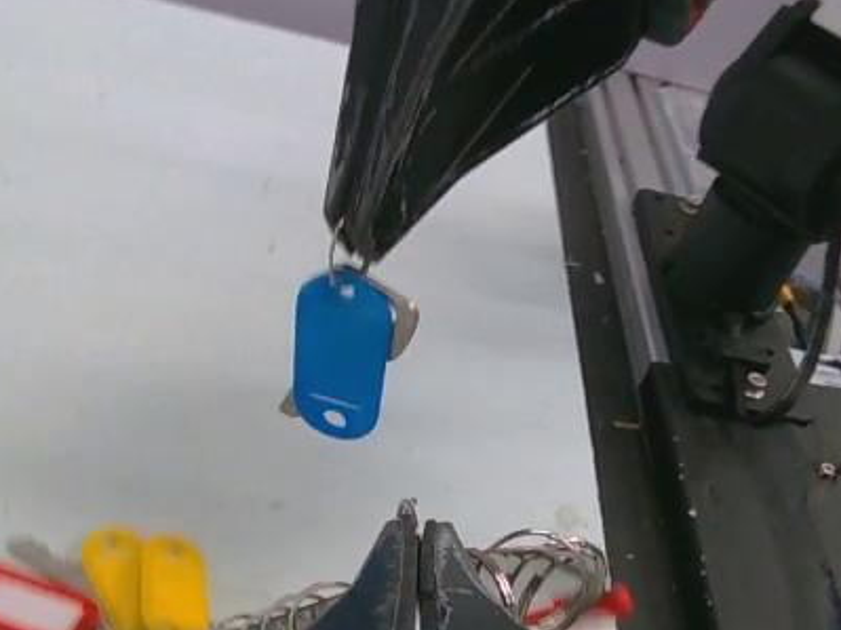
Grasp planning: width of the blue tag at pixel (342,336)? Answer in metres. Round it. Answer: I'd say 0.02 metres.
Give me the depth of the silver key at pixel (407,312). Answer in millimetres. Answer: Roughly 186 millimetres from the viewpoint.
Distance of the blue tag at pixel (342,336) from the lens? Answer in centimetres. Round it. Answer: It's 18 centimetres away.
